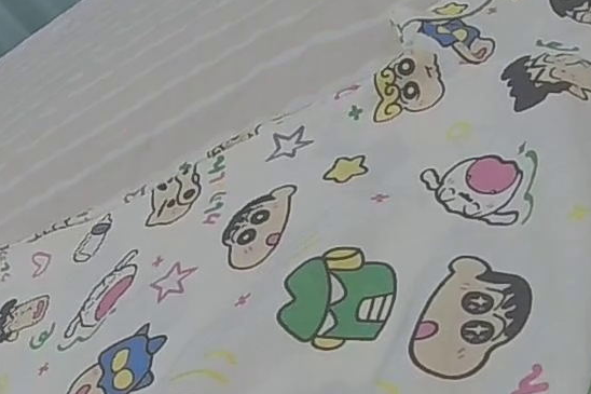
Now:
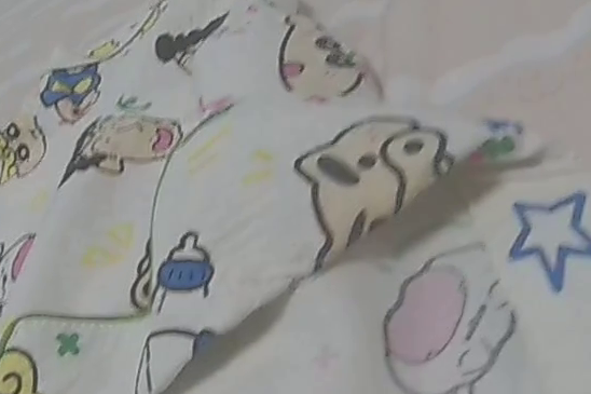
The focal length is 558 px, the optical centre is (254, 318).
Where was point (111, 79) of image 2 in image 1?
[497, 29]
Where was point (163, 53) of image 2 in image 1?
[557, 9]
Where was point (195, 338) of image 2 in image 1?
out of view
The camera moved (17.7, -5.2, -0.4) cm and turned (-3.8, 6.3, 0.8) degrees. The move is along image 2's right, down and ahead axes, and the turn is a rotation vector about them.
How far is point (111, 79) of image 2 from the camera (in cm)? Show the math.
In image 1: (497, 29)
Lens distortion: too large to triangulate
Depth ≈ 27.3 cm
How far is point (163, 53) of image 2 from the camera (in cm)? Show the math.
In image 1: (557, 9)
Lens distortion: too large to triangulate
Depth ≈ 26.0 cm
